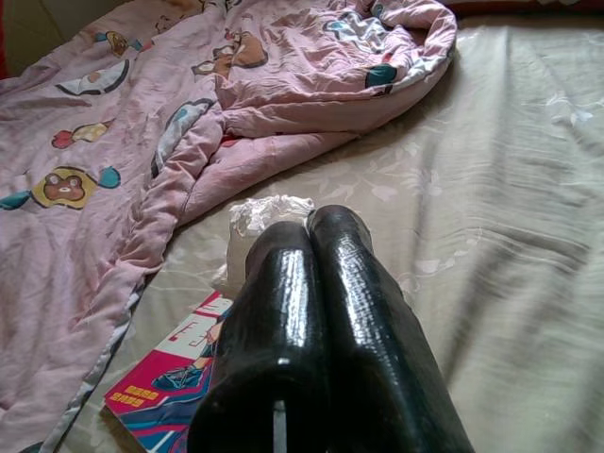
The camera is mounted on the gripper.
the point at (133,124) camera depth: 22.7 inches.
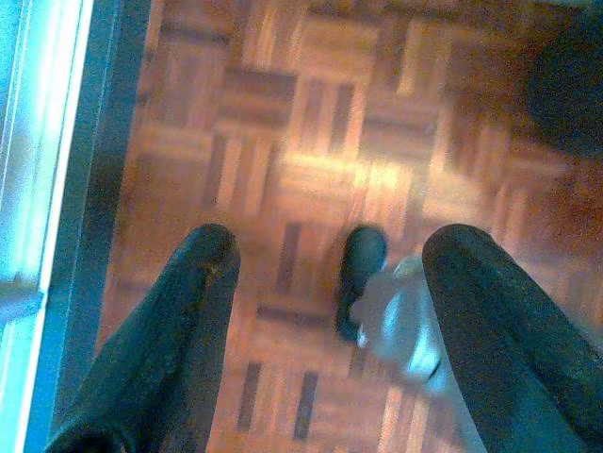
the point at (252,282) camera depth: 25.4 inches.
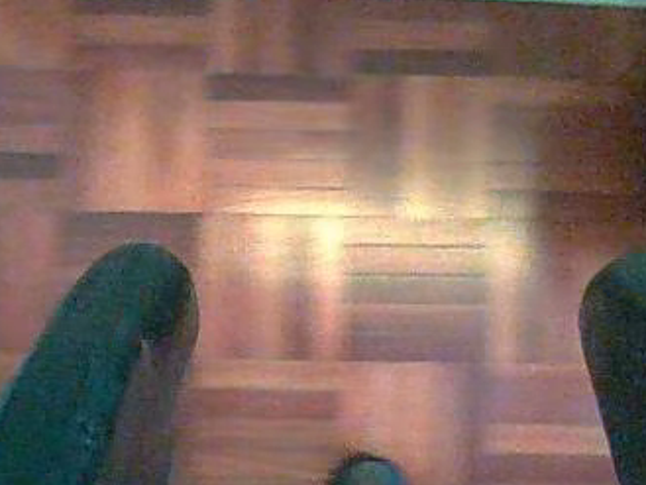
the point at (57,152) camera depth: 26.4 inches.
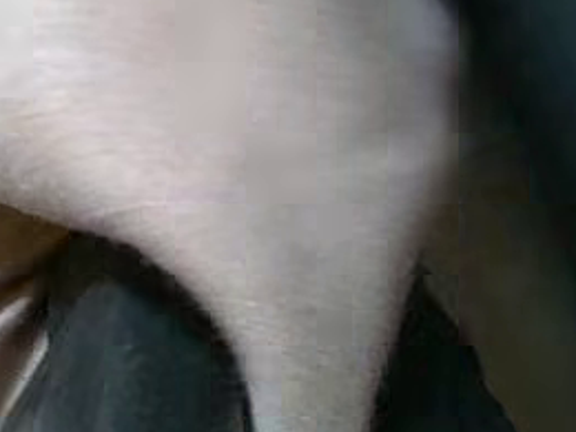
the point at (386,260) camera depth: 2.3 inches.
